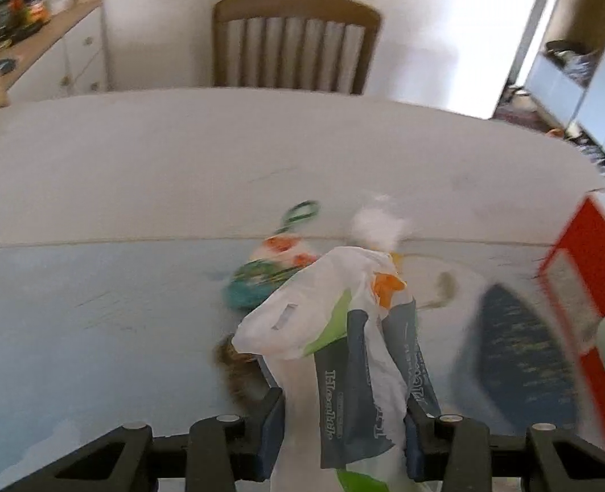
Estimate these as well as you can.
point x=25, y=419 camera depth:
23.7 centimetres.
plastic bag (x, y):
x=344, y=350
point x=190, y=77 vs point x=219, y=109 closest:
Point x=219, y=109.
